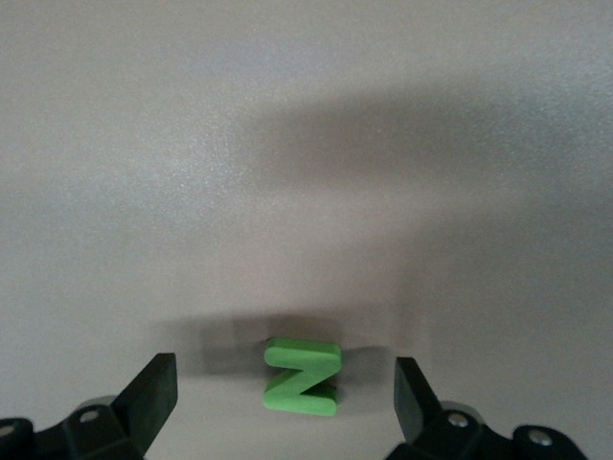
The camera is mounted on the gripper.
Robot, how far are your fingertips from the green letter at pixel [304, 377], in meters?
0.018

